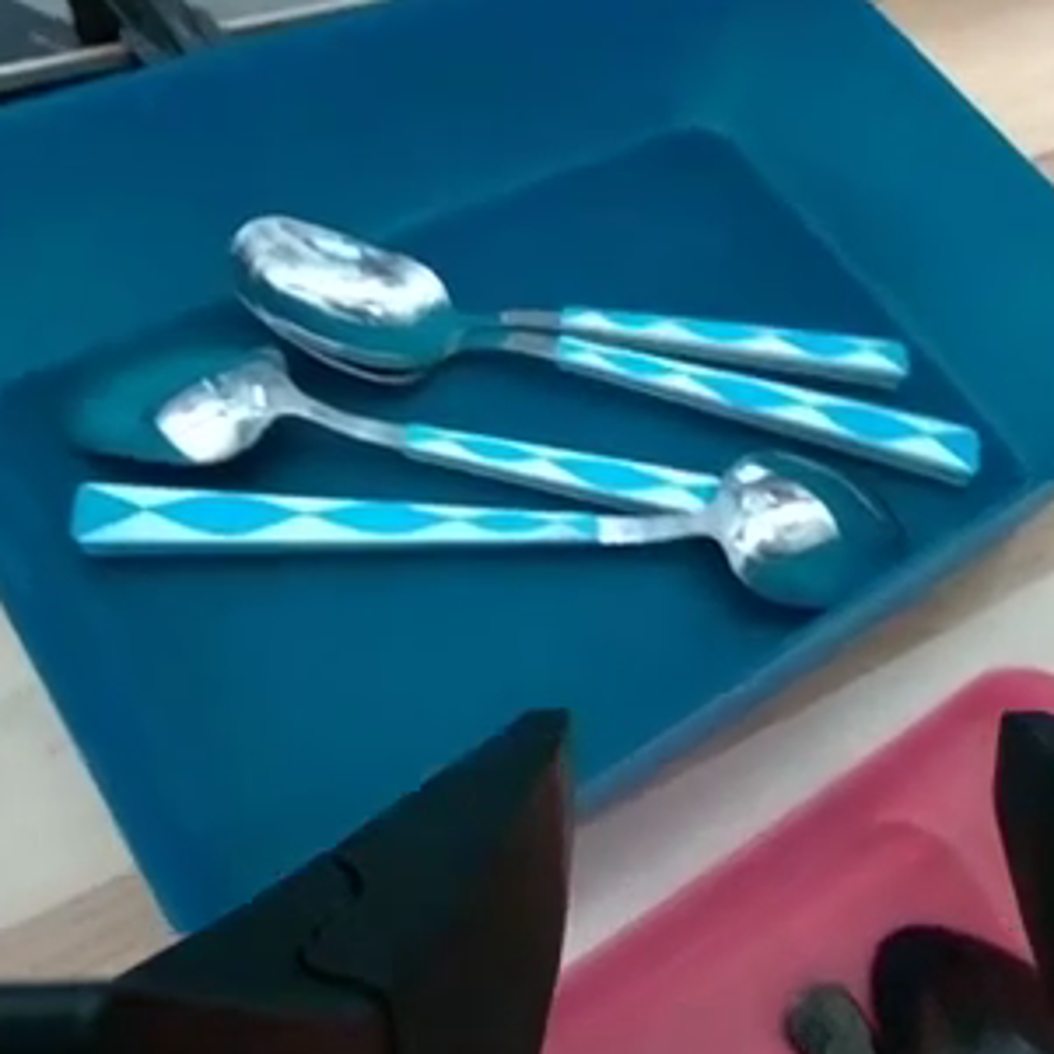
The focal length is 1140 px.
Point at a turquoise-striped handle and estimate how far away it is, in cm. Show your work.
Pixel: (877, 432)
Edges: (555, 339), (979, 461)
Apparent size = √((979 - 555)² + (461 - 339)²) = 441 px
Physical size ≈ 12.1 cm
Distance = focal length · physical size / apparent size = 1140 · 12.1 / 441 = 31.3 cm
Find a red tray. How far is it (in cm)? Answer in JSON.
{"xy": [877, 863], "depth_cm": 26.7}
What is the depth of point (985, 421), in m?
0.328
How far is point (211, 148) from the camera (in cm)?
27.2
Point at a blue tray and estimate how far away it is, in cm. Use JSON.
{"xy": [639, 127], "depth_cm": 35.5}
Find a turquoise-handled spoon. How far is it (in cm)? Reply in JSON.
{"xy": [348, 302], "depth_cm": 28.3}
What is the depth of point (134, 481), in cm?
27.1
